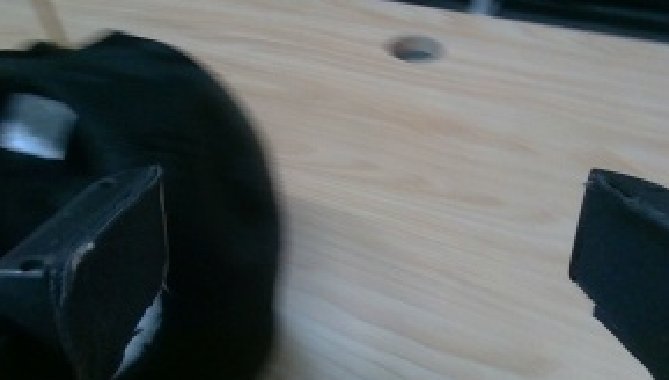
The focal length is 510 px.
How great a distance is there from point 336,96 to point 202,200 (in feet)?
0.884

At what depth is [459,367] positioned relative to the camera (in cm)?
25.1

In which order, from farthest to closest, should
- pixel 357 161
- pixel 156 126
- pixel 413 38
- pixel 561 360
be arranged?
pixel 413 38
pixel 357 161
pixel 561 360
pixel 156 126

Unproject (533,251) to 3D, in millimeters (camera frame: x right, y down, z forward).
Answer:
(116, 36, 299)

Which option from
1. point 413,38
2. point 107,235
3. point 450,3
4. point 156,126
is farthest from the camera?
point 450,3

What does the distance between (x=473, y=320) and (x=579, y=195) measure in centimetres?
12.2

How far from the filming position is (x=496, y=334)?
262 millimetres

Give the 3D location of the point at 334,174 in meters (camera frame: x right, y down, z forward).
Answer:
(0.000, -0.011, 0.350)

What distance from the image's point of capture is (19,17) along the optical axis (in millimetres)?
555

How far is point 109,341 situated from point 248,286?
0.342 feet

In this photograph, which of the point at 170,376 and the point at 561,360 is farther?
the point at 561,360

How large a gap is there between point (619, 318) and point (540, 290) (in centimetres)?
20.6

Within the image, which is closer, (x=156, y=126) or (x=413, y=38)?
(x=156, y=126)

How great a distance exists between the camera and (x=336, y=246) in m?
0.306

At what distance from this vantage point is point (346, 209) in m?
0.327

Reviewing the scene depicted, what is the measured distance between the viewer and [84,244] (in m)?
0.067

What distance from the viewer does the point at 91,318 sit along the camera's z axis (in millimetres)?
68

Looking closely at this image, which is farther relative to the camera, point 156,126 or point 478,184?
point 478,184

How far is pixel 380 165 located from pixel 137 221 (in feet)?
0.922

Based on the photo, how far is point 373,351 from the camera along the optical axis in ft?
0.846

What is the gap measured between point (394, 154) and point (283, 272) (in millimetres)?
125

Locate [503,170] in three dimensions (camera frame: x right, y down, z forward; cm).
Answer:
(11.5, -1.4, 34.7)

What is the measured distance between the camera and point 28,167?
16.0cm
